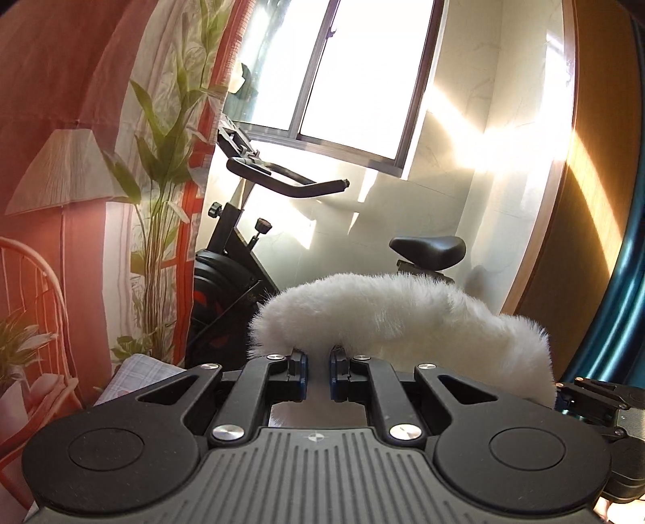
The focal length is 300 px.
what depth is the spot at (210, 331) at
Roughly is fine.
41 inches
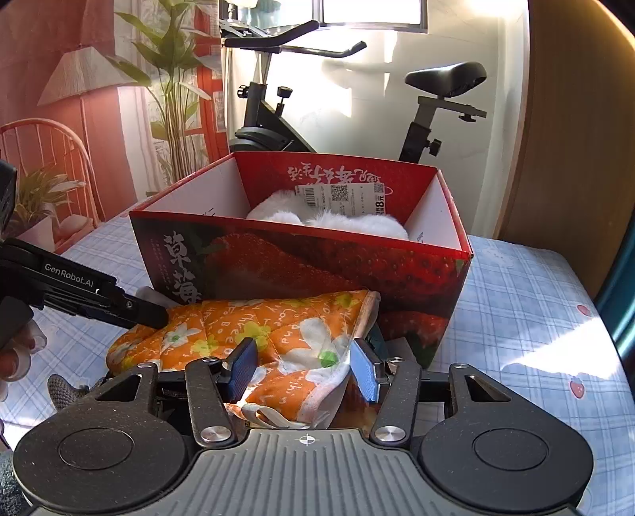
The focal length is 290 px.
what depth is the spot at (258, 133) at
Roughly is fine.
38 inches
